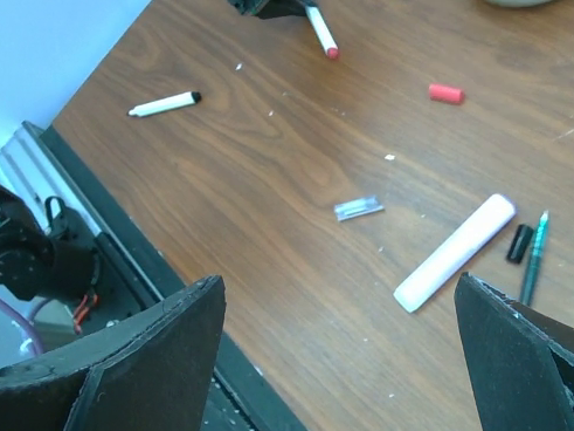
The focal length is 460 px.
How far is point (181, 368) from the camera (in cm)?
11.1
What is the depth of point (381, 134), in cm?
44.0
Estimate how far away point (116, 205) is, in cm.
54.6
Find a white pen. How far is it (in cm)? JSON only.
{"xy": [186, 98], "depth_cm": 54.0}
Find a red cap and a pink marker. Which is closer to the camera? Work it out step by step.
Red cap: at (441, 93), depth ≈ 42.1 cm
Pink marker: at (329, 46), depth ≈ 47.6 cm
Compare the depths: 42.1 < 47.6
Closer: red cap
